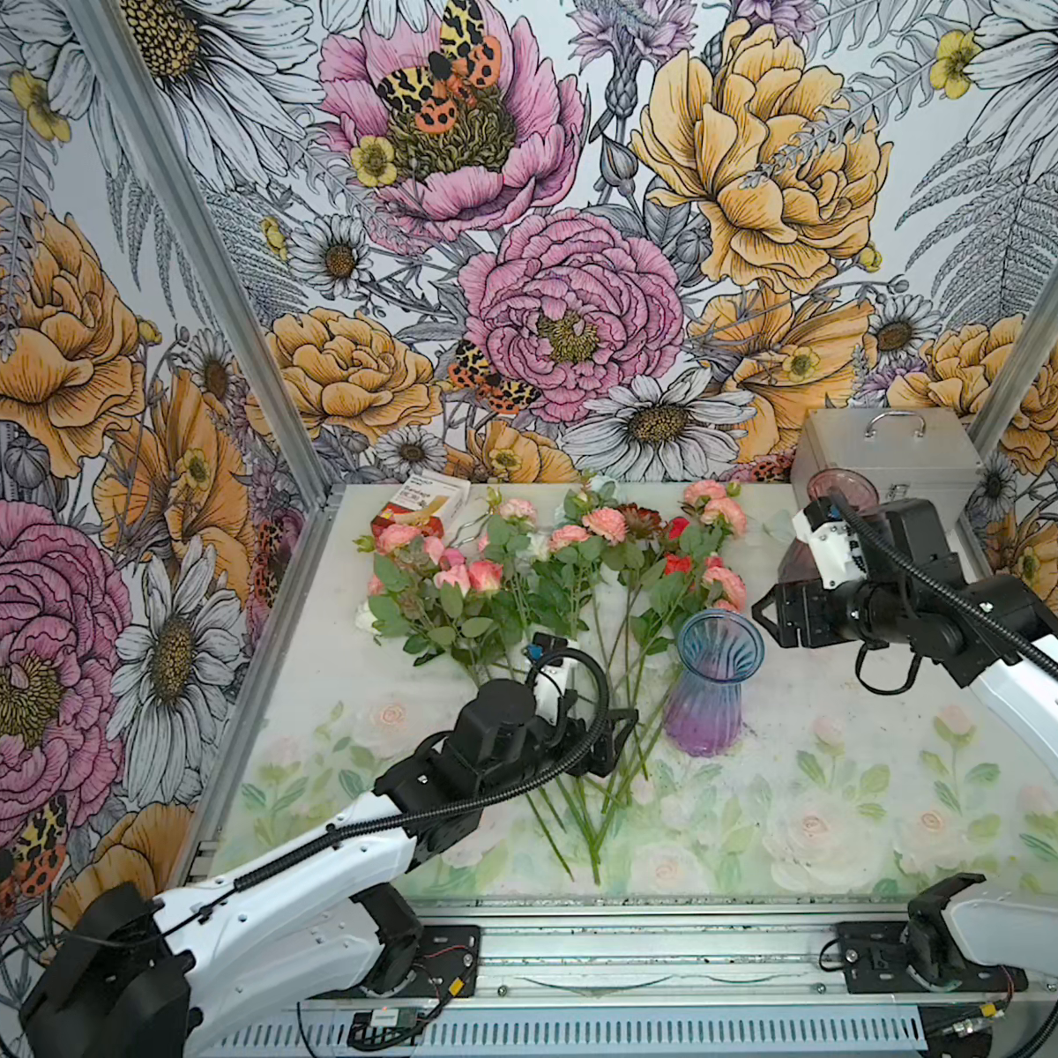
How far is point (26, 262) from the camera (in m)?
0.647
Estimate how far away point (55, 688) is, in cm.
68.3
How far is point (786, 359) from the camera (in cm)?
107.5
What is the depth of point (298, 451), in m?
1.185
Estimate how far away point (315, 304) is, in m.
0.998
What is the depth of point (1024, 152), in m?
0.848
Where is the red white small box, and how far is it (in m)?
(428, 500), 1.165 m
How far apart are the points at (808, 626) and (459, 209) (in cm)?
70.7
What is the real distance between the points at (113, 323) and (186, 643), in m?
0.403
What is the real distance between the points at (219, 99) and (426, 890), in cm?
97.6
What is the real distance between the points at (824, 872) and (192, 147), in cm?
119.2
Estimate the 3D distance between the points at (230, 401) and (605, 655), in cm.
67.6
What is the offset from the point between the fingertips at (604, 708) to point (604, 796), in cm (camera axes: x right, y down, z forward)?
-0.1, 13.3, 7.5
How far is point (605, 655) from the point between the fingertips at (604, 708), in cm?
19.9
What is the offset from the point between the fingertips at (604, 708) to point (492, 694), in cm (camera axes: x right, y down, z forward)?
-10.2, -5.6, -17.8
